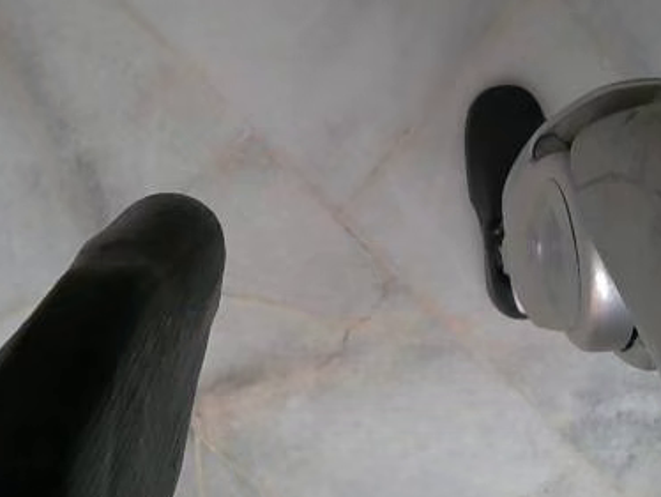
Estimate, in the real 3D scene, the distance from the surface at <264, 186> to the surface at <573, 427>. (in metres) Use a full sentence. Going straight from the surface at <264, 186> to the surface at <573, 427> covers 0.329 m.
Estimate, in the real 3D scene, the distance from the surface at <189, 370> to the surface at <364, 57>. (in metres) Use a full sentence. Going straight from the surface at <189, 370> to the surface at <364, 57> covers 0.499 m.
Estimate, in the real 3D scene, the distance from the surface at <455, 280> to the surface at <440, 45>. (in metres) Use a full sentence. Going straight from the surface at <455, 280> to the surface at <440, 45> covers 0.190 m.
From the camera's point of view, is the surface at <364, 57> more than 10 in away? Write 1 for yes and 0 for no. 1
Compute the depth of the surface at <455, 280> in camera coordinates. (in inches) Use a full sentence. Measured from the camera, the surface at <455, 280> is 23.2 in away.
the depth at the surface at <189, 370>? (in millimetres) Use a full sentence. The distance between the lens and the surface at <189, 370> is 94 mm.
